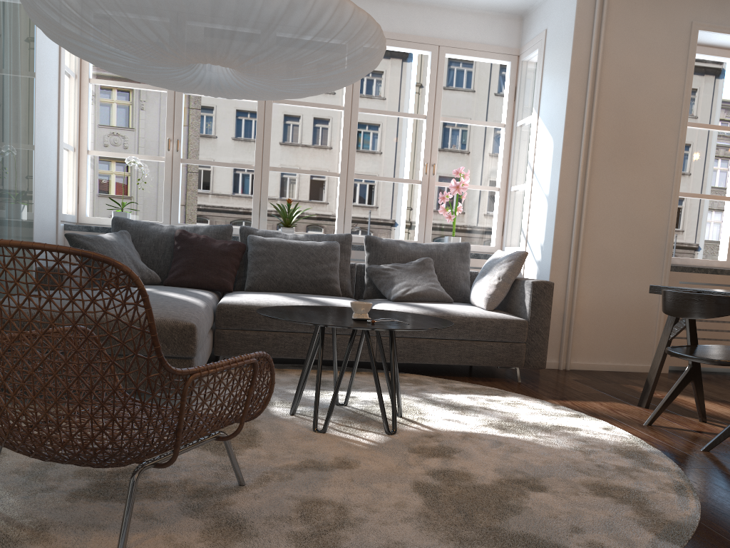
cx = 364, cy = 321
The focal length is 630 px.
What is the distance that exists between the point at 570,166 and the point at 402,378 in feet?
6.59

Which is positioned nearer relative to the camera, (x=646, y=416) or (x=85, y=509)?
(x=85, y=509)

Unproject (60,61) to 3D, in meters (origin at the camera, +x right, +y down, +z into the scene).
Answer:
(-2.06, -1.76, 4.26)

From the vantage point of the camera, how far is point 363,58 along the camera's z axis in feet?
8.52

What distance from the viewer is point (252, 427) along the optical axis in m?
2.55

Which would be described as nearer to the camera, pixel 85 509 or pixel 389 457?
pixel 85 509

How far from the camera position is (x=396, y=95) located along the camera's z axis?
56.4m

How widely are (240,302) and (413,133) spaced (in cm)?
5338

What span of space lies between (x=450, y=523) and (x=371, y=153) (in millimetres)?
57783

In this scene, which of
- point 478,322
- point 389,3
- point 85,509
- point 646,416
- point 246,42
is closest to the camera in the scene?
point 85,509

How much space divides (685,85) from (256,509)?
4.40 meters

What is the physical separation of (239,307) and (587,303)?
2547 millimetres

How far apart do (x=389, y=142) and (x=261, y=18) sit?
56.9 m

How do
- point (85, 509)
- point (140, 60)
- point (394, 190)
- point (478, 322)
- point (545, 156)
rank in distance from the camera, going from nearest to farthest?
point (85, 509) < point (140, 60) < point (478, 322) < point (545, 156) < point (394, 190)

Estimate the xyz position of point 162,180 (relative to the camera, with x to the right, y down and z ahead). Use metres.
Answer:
(-18.74, -13.02, 58.45)

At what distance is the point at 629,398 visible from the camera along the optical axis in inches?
147

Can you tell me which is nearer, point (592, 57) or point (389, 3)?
point (592, 57)

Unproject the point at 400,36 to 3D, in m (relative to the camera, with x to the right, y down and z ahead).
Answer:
(0.28, -2.30, 5.09)

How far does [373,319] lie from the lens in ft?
8.63

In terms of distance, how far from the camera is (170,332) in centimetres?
262

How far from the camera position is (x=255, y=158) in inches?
198

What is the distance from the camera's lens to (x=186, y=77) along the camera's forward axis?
2.78m

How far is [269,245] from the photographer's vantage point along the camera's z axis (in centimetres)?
436
